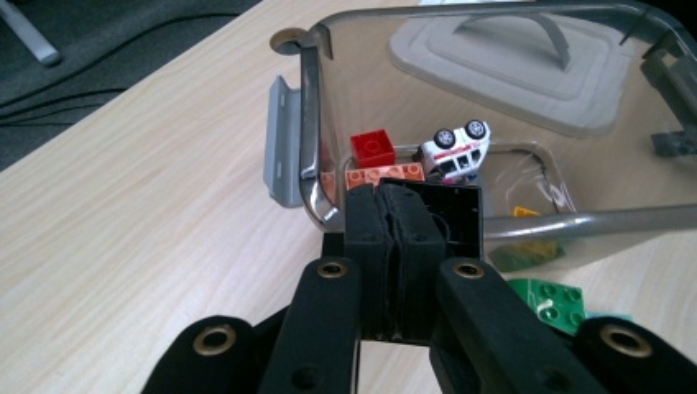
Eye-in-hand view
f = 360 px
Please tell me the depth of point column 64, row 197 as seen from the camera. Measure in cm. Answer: 31.9 centimeters.
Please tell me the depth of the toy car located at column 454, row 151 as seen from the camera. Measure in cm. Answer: 28.3 centimeters.
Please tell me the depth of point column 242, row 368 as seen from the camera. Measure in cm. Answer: 5.6 centimeters.
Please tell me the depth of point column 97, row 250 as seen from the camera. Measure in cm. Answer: 29.4 centimeters.
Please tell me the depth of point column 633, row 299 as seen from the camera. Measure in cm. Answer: 26.7 centimeters.
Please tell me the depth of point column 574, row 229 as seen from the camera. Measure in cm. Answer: 15.7 centimeters.
